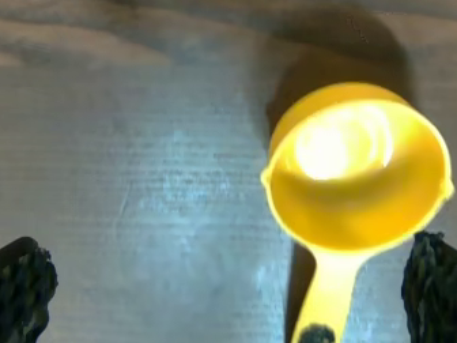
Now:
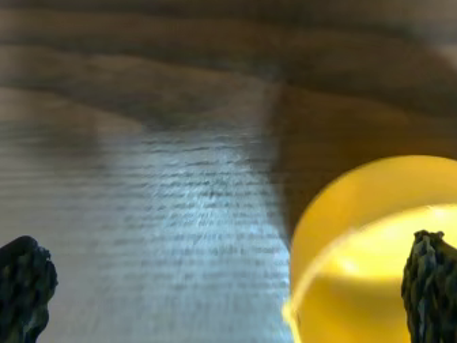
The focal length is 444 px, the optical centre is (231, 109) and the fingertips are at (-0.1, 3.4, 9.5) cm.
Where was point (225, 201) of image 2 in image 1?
[225, 118]
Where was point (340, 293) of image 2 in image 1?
[301, 189]
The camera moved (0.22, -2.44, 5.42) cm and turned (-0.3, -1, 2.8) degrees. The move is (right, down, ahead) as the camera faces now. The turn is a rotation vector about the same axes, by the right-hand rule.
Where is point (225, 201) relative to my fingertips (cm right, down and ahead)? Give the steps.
Same point in image 1: (225, 118)
Lens distortion: small
Corrected for the turn = (225, 118) rotated by (0.3, 1, -2.8) degrees = (233, 116)
Disparity in y = 116 - 201 = -85 px
Pixels from centre = 116 - 109 = 7 px
Depth = (focal length · move down - pixels from centre · move ahead) / disparity = (444 · (-2.44) - 7 · 5.42) / (-85) = (-1083.36 - 37.94) / (-85) = -1121.3 / (-85) = 13.2 cm
Right of the camera = (x - centre x) · depth / focal length = (225 - 231) · 13.2 / 444 = -0.2 cm
Down from the camera = (y - centre y) · depth / focal length = (201 - 109) · 13.2 / 444 = 2.7 cm
Offset = (right, down, depth) - fingertips = (-0.2, 2.7, 13.2) - (-0.1, 3.4, 9.5) = (-0.1, -0.7, 3.7) cm
Between the fingers? no
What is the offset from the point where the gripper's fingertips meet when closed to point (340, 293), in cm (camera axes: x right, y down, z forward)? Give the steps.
Same point in image 1: (301, 189)
Lens distortion: small
Corrected for the turn = (301, 189) rotated by (0.3, 1, -2.8) degrees = (313, 183)
Disparity in y = 183 - 293 = -110 px
Pixels from centre = 183 - 109 = 74 px
Depth = (focal length · move down - pixels from centre · move ahead) / disparity = (444 · (-2.44) - 74 · 5.42) / (-110) = (-1083.36 - 401.08) / (-110) = -1484.44 / (-110) = 13.5 cm
Right of the camera = (x - centre x) · depth / focal length = (340 - 231) · 13.5 / 444 = 3.3 cm
Down from the camera = (y - centre y) · depth / focal length = (293 - 109) · 13.5 / 444 = 5.6 cm
Offset = (right, down, depth) - fingertips = (3.3, 5.6, 13.5) - (-0.1, 3.4, 9.5) = (3.4, 2.2, 4.0) cm
Between the fingers? no
